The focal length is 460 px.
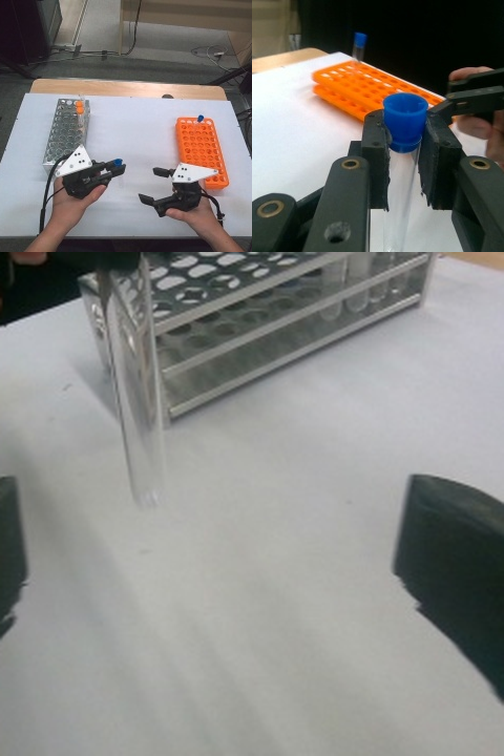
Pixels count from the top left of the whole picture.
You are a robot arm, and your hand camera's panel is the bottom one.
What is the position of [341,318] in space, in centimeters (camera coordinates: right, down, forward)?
(6.4, -13.7, 35.0)

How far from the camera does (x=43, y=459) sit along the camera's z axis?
28.7cm

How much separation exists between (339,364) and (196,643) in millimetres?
231

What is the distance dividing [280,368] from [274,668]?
22.3 centimetres

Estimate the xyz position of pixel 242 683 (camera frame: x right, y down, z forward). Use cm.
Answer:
(-0.4, 7.5, 19.2)

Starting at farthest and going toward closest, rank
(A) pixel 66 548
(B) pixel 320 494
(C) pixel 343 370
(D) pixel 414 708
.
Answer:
(C) pixel 343 370 → (B) pixel 320 494 → (A) pixel 66 548 → (D) pixel 414 708

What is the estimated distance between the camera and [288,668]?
0.196 meters

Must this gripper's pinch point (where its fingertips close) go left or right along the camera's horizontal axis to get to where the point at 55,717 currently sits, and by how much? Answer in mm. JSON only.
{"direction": "left", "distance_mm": 72}

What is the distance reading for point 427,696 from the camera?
18.9cm

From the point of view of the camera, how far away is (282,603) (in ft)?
0.709

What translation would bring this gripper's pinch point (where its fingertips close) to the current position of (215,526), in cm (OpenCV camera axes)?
(-1.1, 0.5, 13.5)

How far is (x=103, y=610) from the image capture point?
0.701 ft

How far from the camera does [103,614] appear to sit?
0.695 ft

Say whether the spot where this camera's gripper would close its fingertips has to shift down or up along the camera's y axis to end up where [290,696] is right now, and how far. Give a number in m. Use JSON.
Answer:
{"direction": "down", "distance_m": 0.071}

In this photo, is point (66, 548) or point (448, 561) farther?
point (66, 548)

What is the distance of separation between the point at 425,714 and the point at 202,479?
6.22 inches

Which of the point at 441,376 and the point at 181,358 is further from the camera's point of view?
the point at 441,376

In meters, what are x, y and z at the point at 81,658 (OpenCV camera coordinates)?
(-0.077, 0.070, 0.197)

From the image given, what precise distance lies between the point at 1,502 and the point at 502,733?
0.189 metres

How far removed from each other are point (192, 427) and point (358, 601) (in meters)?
0.155

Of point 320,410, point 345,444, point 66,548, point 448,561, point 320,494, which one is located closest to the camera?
point 448,561

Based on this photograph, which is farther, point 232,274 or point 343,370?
point 343,370

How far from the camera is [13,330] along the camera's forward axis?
16.02 inches

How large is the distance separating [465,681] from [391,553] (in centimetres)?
6.3

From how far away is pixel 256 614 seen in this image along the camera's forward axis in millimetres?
212

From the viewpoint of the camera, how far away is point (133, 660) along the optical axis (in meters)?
0.197

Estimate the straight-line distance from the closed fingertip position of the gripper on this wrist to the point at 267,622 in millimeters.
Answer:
109
